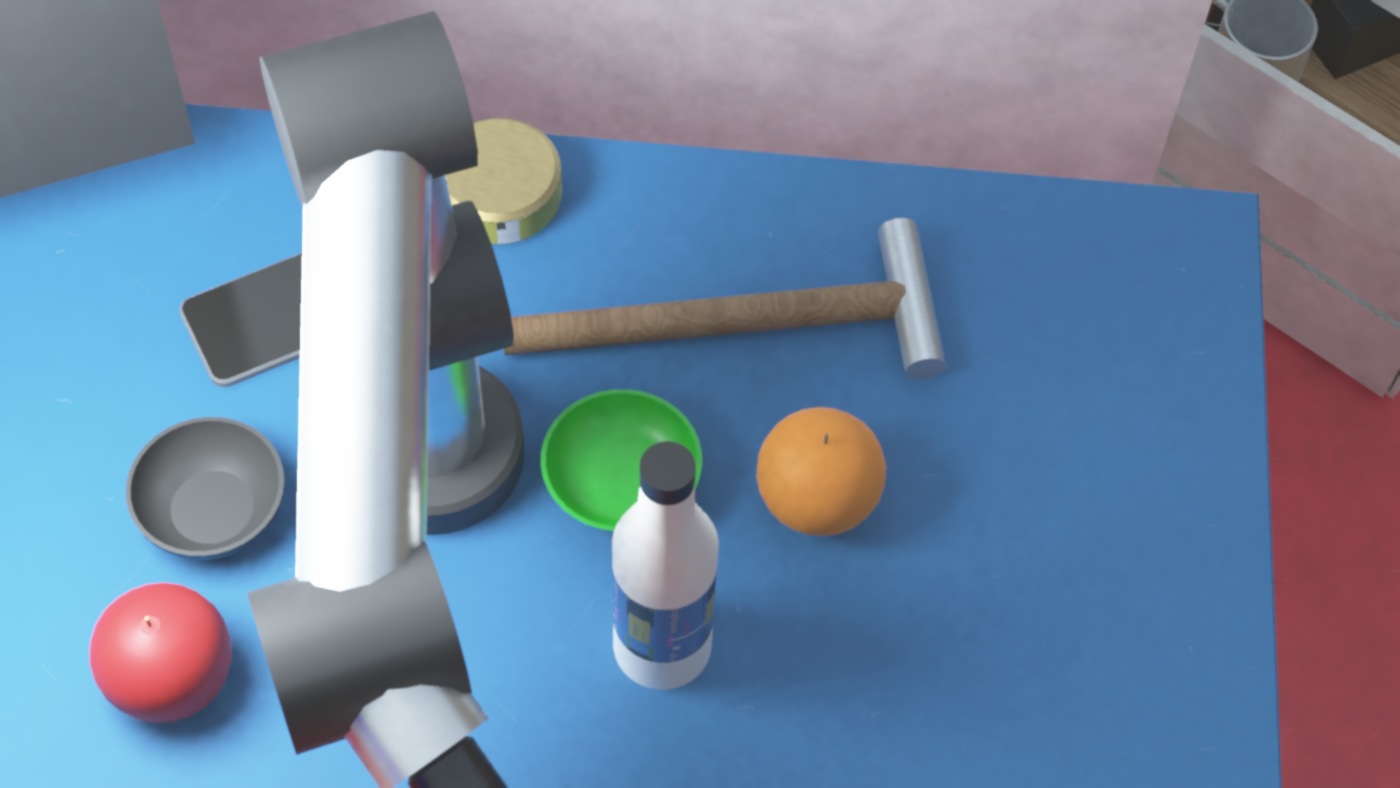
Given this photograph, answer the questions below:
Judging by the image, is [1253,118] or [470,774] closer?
[470,774]

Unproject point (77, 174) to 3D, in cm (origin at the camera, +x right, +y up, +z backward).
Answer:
(-40.1, 14.1, -154.6)

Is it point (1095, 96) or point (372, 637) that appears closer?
point (372, 637)

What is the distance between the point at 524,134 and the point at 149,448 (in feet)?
1.09

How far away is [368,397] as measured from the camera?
1.24m

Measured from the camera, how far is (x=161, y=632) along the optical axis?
1.39 meters

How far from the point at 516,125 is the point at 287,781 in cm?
47.3

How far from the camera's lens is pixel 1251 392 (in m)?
1.57

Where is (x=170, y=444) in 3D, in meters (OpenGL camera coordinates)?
(-0.333, -0.032, -1.508)

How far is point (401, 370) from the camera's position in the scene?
1.25 metres

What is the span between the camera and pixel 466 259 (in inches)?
52.44

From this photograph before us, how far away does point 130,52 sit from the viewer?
57.74 inches

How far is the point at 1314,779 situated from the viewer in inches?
94.63

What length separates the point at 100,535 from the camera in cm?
150.1

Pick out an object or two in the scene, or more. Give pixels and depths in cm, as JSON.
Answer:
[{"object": "hammer", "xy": [765, 312], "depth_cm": 156.8}, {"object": "bowl", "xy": [205, 488], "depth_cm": 151.5}]

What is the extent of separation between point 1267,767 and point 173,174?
81.8 cm

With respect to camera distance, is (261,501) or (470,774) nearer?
(470,774)

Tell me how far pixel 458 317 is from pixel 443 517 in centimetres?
19.2
